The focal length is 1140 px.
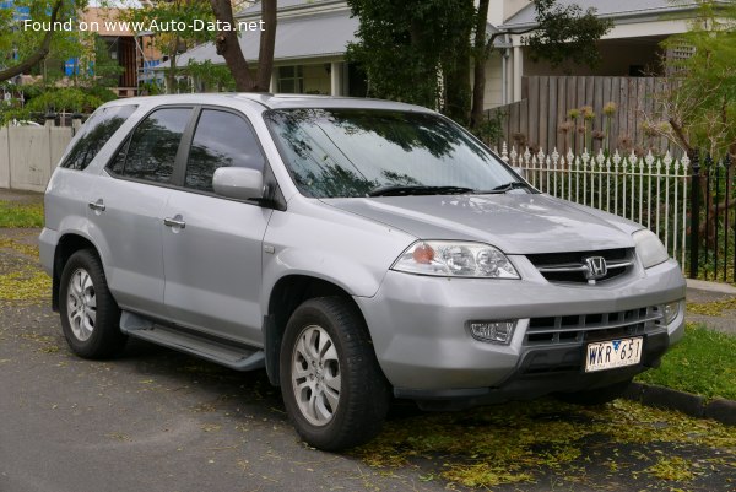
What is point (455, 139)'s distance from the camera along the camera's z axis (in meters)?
7.21

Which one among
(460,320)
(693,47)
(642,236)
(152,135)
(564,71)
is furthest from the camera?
(564,71)

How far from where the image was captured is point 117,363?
7.96m

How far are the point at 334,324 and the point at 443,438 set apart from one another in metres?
0.96

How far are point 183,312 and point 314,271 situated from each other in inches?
56.5

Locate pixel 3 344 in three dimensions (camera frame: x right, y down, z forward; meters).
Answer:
(-2.75, 0.74, 8.59)

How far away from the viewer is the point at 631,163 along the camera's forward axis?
11789 millimetres

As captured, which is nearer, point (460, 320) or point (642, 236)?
point (460, 320)

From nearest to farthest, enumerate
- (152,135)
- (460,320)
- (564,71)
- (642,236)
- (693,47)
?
1. (460,320)
2. (642,236)
3. (152,135)
4. (693,47)
5. (564,71)

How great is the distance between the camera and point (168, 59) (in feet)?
107

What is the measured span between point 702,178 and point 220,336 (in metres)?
7.00

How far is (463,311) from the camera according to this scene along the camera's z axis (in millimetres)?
5172

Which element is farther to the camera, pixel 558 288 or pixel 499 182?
pixel 499 182

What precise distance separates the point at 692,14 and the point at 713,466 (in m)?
13.3

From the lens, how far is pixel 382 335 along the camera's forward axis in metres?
5.34

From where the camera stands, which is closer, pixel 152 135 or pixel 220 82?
pixel 152 135

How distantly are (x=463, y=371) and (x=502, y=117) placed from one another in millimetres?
12347

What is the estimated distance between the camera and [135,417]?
6492 mm

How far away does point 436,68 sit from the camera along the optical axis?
47.9ft

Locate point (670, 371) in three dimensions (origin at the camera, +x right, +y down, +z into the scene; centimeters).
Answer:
(187, 77, 702)

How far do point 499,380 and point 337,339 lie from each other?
82 centimetres

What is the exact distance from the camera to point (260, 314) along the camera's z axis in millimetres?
6176

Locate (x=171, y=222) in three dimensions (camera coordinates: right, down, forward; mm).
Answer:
(-1192, -141, 6887)
